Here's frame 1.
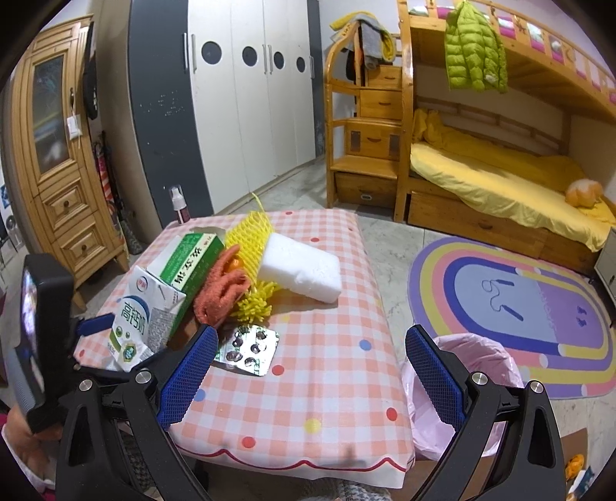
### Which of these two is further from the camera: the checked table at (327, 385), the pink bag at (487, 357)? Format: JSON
{"answer": "pink bag"}

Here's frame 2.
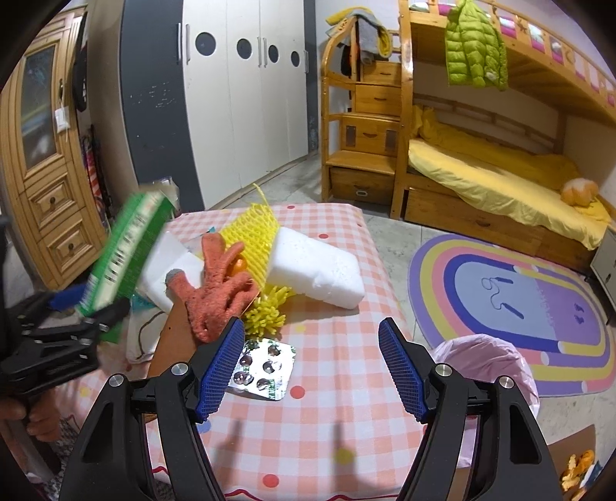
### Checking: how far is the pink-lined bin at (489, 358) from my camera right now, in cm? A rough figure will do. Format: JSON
{"answer_cm": 35}

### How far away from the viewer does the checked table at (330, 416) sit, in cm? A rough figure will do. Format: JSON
{"answer_cm": 16}

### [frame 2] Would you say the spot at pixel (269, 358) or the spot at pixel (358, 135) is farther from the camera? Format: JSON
{"answer": "spot at pixel (358, 135)"}

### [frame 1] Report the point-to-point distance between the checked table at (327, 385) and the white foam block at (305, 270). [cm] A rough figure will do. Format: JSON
{"answer_cm": 13}

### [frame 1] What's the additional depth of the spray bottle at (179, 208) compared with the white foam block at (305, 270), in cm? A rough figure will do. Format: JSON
{"answer_cm": 22}

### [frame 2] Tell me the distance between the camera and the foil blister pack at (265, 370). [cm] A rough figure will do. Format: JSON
{"answer_cm": 19}

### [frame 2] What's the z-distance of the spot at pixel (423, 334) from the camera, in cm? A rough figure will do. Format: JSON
{"answer_cm": 69}

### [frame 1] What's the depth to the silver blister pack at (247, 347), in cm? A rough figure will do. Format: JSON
{"answer_cm": 23}

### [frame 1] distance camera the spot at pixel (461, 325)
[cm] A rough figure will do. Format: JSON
{"answer_cm": 72}

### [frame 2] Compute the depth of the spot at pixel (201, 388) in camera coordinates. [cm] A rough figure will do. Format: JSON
{"answer_cm": 7}

